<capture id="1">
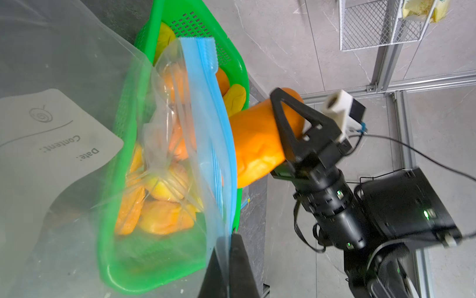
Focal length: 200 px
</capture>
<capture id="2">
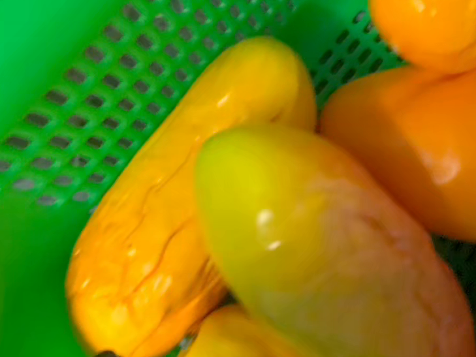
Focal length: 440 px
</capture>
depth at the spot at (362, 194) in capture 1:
0.241 meters
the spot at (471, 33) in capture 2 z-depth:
0.104 meters
